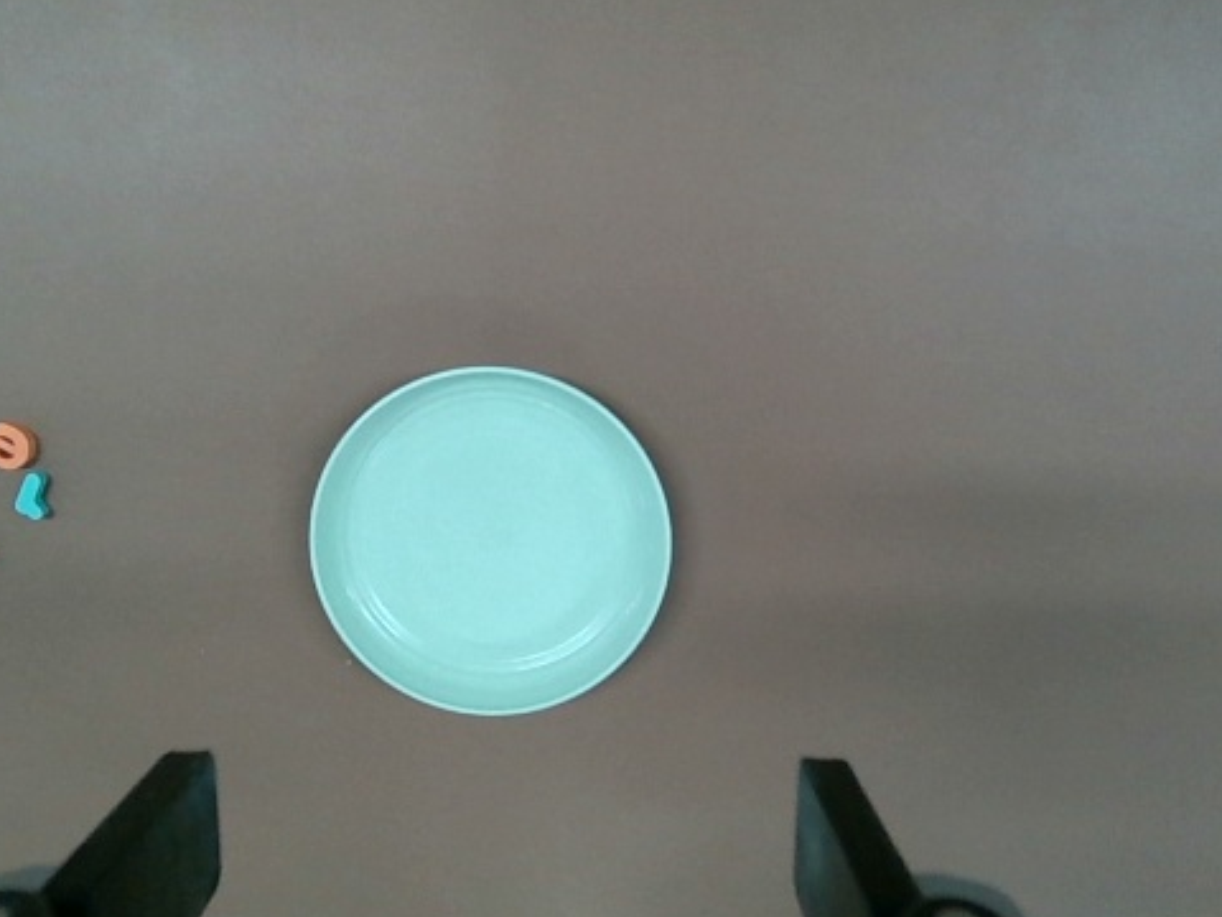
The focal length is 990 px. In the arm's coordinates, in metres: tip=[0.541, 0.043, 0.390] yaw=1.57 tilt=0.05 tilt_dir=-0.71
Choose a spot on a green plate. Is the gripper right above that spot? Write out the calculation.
Green plate: pixel (487, 520)
Going straight down, the gripper lands at: (575, 426)
Offset right in the image ≈ -0.050 m
Offset up in the image ≈ -0.055 m
Image right, in the arm's axes = (cos(yaw), sin(yaw)) = (cos(1.57), sin(1.57)) = (0.001, 1.000)
Image up, in the arm's axes = (-sin(yaw), cos(yaw)) = (-1.000, 0.001)
Move = offset right × image right + offset up × image up = -0.050 × (0.001, 1.000) + (-0.055) × (-1.000, 0.001) = (0.055, -0.050) m
Target = tip + move = (0.541, 0.043) + (0.055, -0.050) = (0.596, -0.007) m
Length of the move = √(0.055² + (-0.050)²) = 0.074 m
Lined up (within 0.02 m)? 0.074 ≥ 0.02, so no
